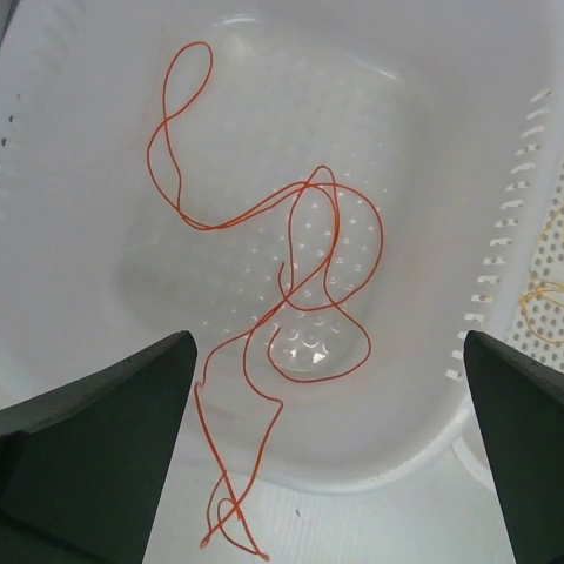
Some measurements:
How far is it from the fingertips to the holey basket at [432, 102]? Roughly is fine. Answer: About 32 cm
